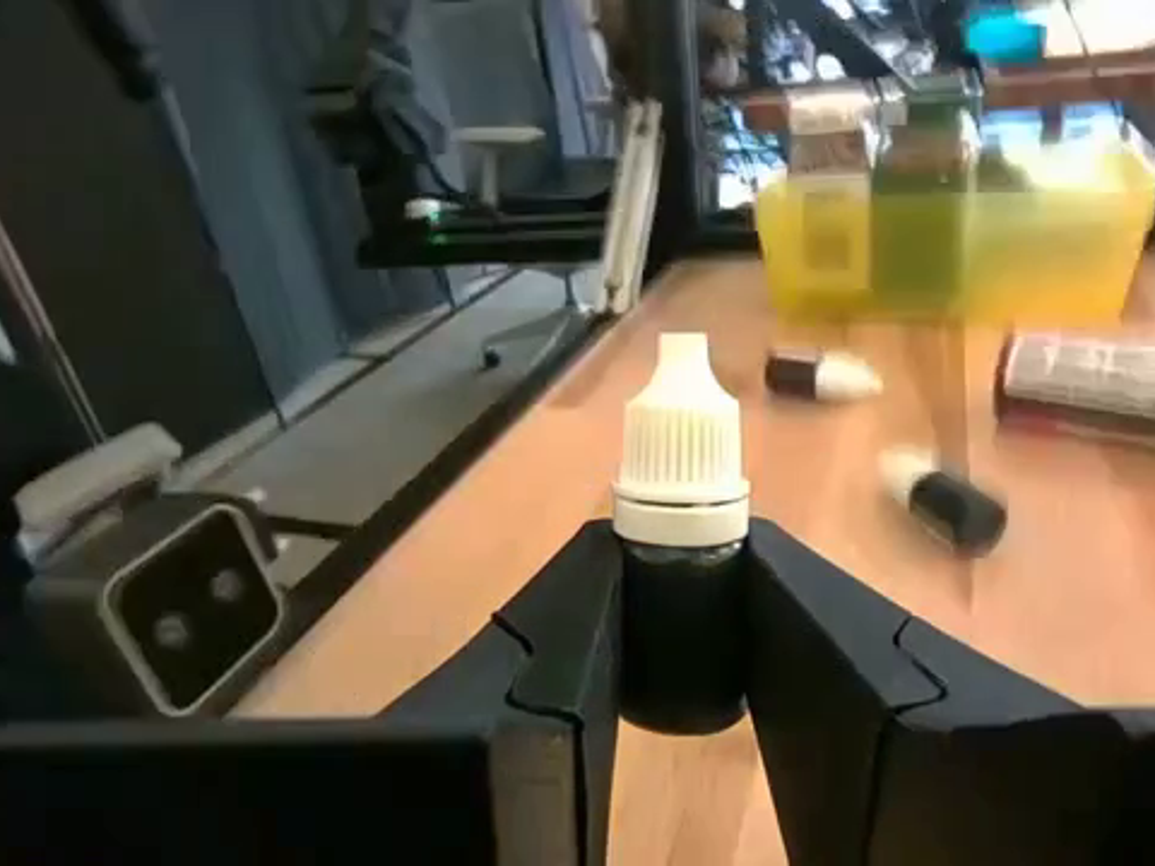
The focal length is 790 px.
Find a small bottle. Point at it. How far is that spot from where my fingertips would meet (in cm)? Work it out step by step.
Where the fingertips would meet: at (694, 561), depth ~ 10.9 cm
Small bottle: at (679, 491), depth ~ 9.2 cm
Ahead = object depth - fingertip depth = 9.2 - 10.9 = -1.7 cm
Right of the fingertips ~ -0.3 cm
Down from the fingertips ~ -1.1 cm
Straight-line distance = sqrt(ahead**2 + right**2 + down**2) = sqrt((-1.7)**2 + (-0.3)**2 + (-1.1)**2) = 2.0 cm
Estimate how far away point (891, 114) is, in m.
0.369
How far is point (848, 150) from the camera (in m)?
0.379
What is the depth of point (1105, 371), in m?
0.266
